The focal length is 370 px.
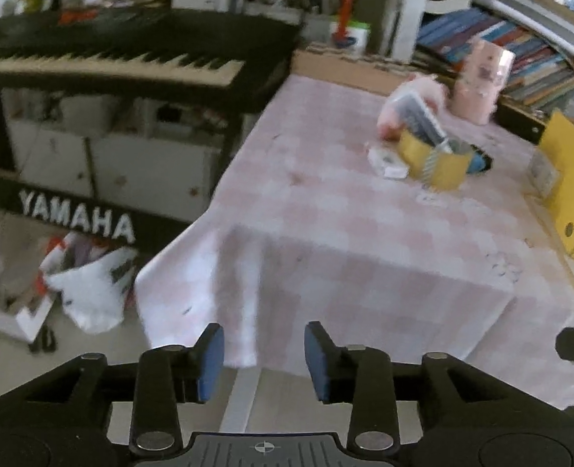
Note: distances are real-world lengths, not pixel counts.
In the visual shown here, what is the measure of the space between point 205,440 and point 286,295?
267mm

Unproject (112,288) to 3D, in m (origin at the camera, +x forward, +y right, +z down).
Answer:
(0.953, -0.484, 0.151)

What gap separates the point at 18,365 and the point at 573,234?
1.287 meters

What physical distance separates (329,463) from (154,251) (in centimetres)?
88.4

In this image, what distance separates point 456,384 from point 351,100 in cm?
55.1

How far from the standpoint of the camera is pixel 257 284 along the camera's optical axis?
324 mm

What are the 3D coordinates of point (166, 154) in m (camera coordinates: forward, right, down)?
(1.029, -0.348, -0.229)

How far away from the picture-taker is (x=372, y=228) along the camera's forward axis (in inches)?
12.36

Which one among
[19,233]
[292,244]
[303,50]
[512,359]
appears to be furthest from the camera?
[19,233]

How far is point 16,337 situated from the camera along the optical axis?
0.901 m

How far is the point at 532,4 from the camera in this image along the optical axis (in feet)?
2.133

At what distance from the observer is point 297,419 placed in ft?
2.964

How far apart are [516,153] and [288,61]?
44.3 centimetres

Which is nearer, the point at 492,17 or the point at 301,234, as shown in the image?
the point at 301,234

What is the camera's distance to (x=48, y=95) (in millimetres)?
933

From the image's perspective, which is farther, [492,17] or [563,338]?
[492,17]

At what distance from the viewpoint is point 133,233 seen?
33.83 inches

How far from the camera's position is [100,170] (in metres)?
1.093

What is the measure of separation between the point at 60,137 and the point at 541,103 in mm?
1398

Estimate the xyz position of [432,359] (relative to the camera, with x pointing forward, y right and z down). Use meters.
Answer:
(0.093, 0.040, 0.034)

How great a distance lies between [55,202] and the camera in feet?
2.793

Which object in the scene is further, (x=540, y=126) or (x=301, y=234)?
(x=540, y=126)

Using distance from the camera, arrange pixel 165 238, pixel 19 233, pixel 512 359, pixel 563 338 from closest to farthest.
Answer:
1. pixel 563 338
2. pixel 512 359
3. pixel 165 238
4. pixel 19 233
